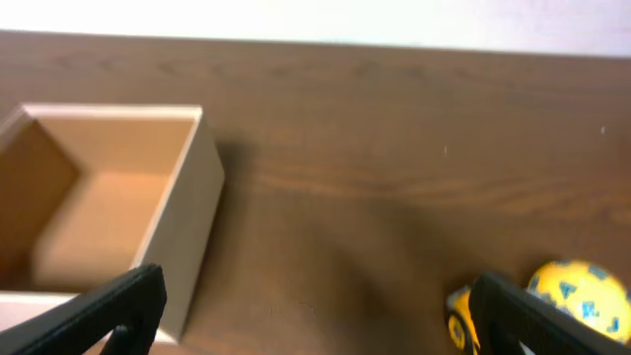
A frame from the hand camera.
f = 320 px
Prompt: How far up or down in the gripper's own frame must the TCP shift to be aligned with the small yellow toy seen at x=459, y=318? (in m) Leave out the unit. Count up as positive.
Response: -0.134

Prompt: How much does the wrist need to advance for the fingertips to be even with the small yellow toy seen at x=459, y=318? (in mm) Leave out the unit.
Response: 110

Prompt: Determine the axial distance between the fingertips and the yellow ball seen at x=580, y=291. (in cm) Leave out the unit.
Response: 10.3

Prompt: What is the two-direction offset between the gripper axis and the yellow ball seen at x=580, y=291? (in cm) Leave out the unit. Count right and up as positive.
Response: (+19.3, -10.0)

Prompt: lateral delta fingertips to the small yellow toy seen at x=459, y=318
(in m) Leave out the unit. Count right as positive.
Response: +0.115

